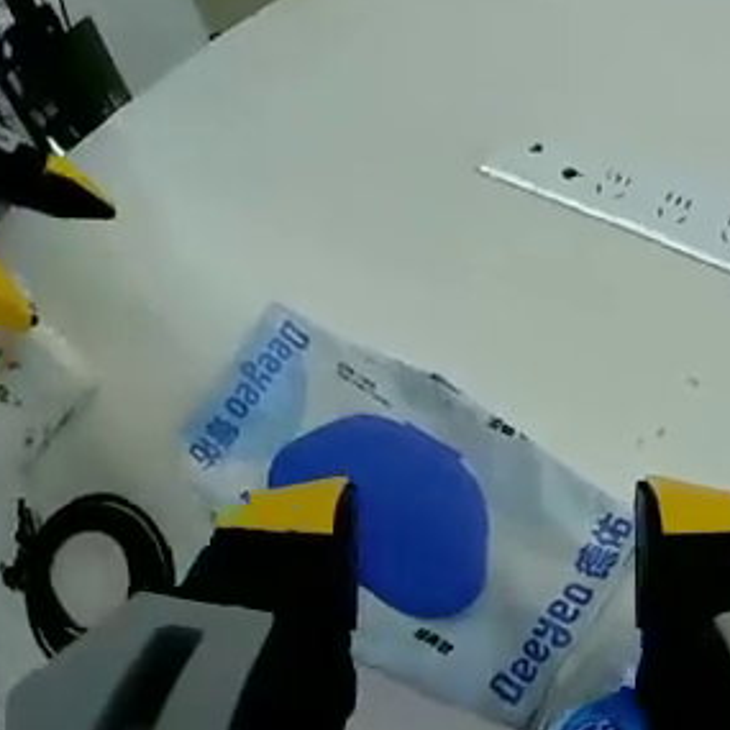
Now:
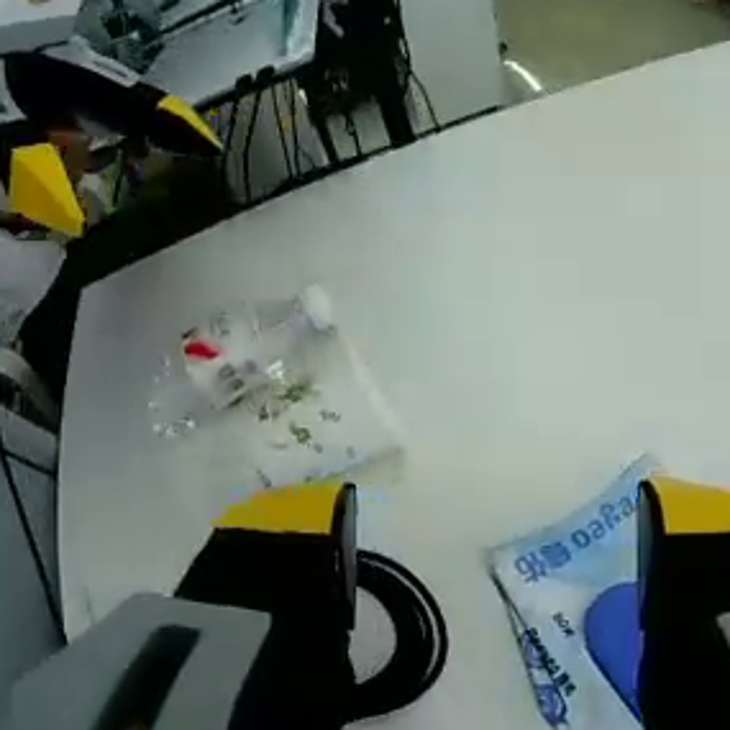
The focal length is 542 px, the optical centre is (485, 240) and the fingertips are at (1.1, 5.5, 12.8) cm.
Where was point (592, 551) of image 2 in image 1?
[256, 420]
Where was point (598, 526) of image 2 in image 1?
[247, 389]
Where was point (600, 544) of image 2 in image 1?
[260, 410]
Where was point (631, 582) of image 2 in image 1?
[297, 438]
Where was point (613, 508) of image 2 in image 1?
[255, 366]
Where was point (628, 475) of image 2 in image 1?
[262, 332]
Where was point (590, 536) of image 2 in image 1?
[245, 403]
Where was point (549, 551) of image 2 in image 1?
[215, 431]
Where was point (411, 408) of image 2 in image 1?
[98, 348]
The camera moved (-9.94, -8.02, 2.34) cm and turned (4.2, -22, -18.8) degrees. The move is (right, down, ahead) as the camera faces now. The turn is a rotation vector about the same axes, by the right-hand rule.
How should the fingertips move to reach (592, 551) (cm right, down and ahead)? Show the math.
In image 1: (256, 420)
Lens distortion: too large to triangulate
Depth ≈ 24.0 cm
Right of the camera ≈ 5.5 cm
Down from the camera ≈ 16.0 cm
Offset = (right, down, depth) - fingertips = (5.5, 16.0, 24.0) - (1.1, 5.5, 12.8) = (4.4, 10.5, 11.2) cm
Would the fingertips close on that exact spot? no
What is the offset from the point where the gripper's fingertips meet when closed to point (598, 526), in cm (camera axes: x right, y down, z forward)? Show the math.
In image 1: (247, 389)
Lens distortion: too large to triangulate
Depth ≈ 24.3 cm
Right of the camera ≈ 5.7 cm
Down from the camera ≈ 14.6 cm
Offset = (right, down, depth) - fingertips = (5.7, 14.6, 24.3) - (1.1, 5.5, 12.8) = (4.6, 9.1, 11.5) cm
Would the fingertips close on that exact spot? no
